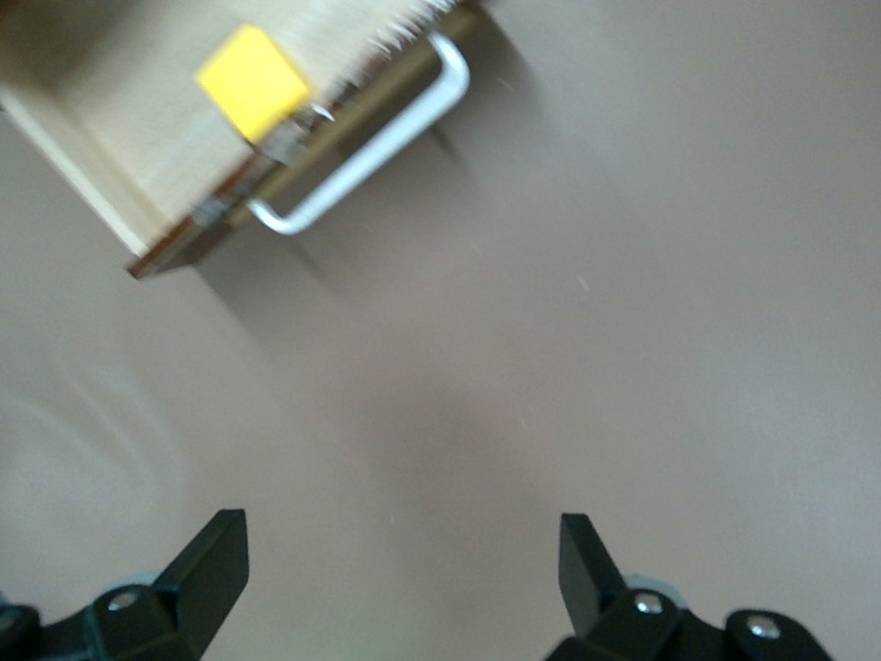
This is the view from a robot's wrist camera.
left/right distance from the fingertips to the yellow block at (255,83)
Measure in millimetres. Just the number. Positive means right.
Answer: -101
If the hand keeps moving straight where it points, how far until the fingertips are level with the drawer at (99,88)? Measure in millimetres. Just the number.
Answer: 233
in my own camera frame should I move up or down so I'm pointing straight at the handle at (445,92)
Answer: up
Up or down, and how much, to bring the fingers in line with the yellow block at (255,83) in the wrist camera picture? Measure in millimetres. Just the number. Use signs: + is up.
Answer: 191
